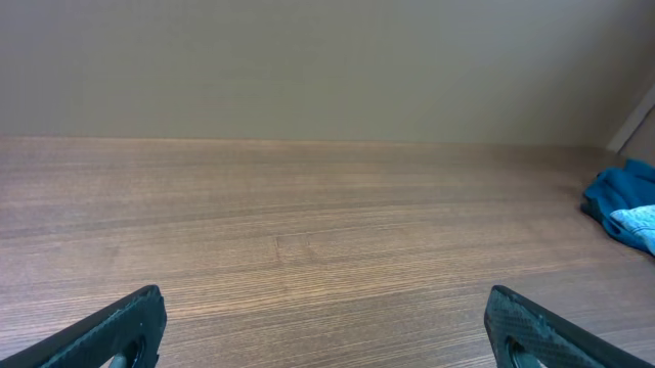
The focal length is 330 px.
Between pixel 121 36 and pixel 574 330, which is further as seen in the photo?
pixel 121 36

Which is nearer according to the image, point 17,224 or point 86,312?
point 86,312

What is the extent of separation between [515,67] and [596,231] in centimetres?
35.5

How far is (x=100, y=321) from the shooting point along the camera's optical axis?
0.232 feet

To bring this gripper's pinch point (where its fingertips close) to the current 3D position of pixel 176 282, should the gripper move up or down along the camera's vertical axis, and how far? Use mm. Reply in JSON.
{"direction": "down", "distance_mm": 58}

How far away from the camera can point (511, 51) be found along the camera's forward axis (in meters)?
0.649

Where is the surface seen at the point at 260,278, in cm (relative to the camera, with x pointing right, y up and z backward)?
(-6.7, -9.3, -32.9)

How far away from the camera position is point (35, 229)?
340mm

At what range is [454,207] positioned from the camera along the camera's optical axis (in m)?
0.504

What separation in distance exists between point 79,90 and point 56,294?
343 mm

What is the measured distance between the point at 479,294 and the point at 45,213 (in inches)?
18.96

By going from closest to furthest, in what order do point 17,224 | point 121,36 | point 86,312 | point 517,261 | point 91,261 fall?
1. point 86,312
2. point 91,261
3. point 17,224
4. point 517,261
5. point 121,36

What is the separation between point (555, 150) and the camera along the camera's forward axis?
0.806 meters

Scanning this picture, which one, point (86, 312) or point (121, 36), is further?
point (121, 36)

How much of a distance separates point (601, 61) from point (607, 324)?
64.0 centimetres

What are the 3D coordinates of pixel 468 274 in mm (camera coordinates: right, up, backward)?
(160, -103, -379)

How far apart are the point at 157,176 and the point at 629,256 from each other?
66.9 centimetres

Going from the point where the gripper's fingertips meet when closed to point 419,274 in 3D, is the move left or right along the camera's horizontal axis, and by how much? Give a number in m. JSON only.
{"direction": "right", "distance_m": 0.101}

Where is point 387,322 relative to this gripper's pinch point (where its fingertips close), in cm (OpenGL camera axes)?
(5.6, -9.4, -21.1)

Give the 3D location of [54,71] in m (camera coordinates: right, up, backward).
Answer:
(-0.390, 0.162, -0.468)

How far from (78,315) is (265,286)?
0.502ft

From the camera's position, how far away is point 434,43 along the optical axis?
59.9 cm

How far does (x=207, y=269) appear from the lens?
0.329 m

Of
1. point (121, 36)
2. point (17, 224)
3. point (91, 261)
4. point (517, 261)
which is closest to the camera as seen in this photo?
point (91, 261)

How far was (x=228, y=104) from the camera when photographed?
56.0 centimetres

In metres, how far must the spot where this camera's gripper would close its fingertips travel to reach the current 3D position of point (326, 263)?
0.270

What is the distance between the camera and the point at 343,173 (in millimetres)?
542
